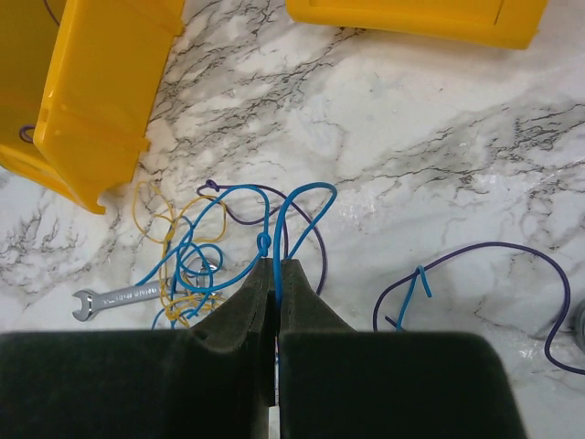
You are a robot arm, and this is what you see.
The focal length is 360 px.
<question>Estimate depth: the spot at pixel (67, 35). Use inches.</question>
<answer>Approximately 7.8 in.</answer>
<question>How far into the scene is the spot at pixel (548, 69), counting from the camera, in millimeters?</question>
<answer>Roughly 167 mm.</answer>
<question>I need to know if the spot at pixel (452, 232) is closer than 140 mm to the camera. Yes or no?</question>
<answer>no</answer>
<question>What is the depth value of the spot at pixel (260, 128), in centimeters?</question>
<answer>The camera is 23.2 cm from the spot at pixel (260, 128).</answer>
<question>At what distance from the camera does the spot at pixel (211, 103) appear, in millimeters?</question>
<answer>About 250 mm from the camera.</answer>
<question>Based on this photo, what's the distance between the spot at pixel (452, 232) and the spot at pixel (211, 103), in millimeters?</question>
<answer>roughly 177 mm</answer>
